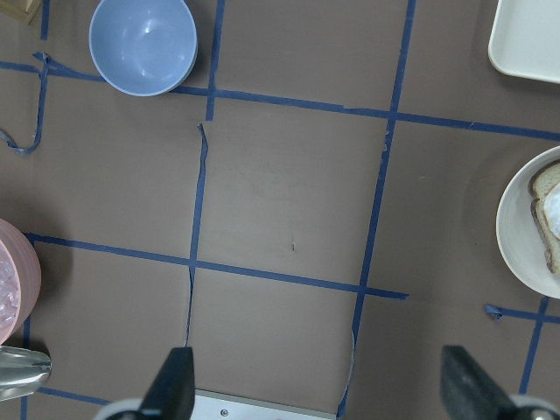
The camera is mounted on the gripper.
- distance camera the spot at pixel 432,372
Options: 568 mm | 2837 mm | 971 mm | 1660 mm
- 568 mm
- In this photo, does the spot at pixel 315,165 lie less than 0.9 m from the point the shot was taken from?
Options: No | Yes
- Yes
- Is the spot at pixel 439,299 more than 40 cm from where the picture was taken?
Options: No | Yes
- Yes
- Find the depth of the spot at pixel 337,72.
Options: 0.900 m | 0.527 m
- 0.527 m
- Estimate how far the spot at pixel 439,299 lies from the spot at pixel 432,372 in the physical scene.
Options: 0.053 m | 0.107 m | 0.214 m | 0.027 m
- 0.107 m
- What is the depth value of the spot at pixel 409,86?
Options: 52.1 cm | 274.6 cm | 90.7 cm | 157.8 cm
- 52.1 cm
